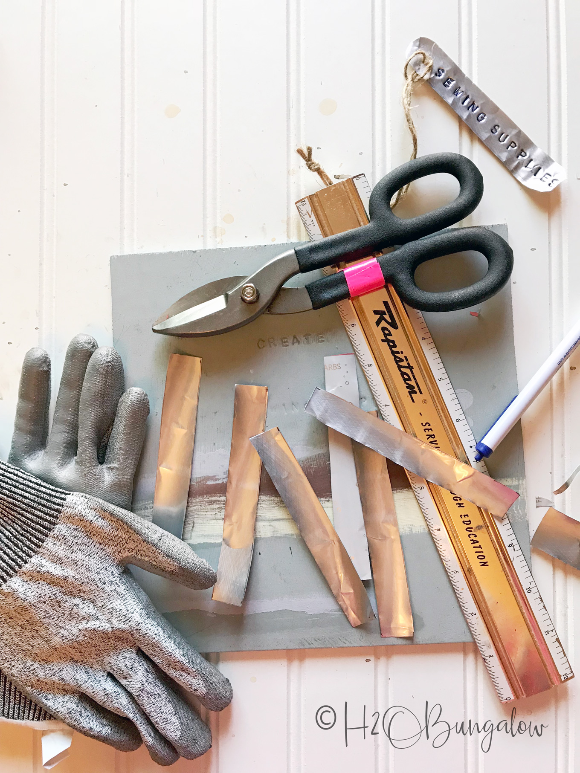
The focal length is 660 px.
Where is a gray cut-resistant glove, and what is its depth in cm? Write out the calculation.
Location: (81, 422)
Edge pixels: (70, 342), (106, 501)
Size in pixels = sqrt((106 - 70)^2 + (501 - 342)^2) = 163 px
Actual size ≈ 9.2 cm
Depth = focal length * actual size / size in pixels = 660 * 9.2 / 163 = 37.3 cm
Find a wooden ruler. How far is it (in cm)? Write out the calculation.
Location: (447, 429)
Edge pixels: (327, 190), (536, 693)
Size in pixels = sqrt((536 - 327)^2 + (693 - 190)^2) = 545 px
Actual size ≈ 31.0 cm
Depth = focal length * actual size / size in pixels = 660 * 31.0 / 545 = 37.5 cm
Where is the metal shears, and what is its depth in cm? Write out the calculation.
Location: (363, 273)
Edge pixels: (153, 329), (500, 236)
Size in pixels = sqrt((500 - 153)^2 + (329 - 236)^2) = 359 px
Actual size ≈ 19.7 cm
Depth = focal length * actual size / size in pixels = 660 * 19.7 / 359 = 36.2 cm
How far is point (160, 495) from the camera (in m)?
0.387
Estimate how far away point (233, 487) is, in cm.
38.6
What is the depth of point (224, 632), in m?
0.385
